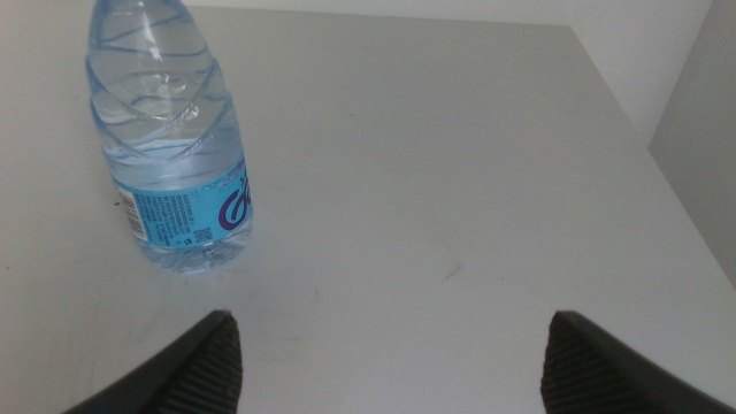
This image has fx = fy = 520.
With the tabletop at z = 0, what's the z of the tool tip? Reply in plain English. The fingertips are 12.1 cm off the tabletop.
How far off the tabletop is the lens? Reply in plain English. The camera is 22.2 cm above the tabletop.
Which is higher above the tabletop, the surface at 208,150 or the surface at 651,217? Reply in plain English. The one that's higher is the surface at 208,150.
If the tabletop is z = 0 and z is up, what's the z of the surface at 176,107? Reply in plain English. Measured up from the tabletop, the surface at 176,107 is at 10.3 cm.
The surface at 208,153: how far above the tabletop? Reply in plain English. Measured up from the tabletop, the surface at 208,153 is at 7.8 cm.
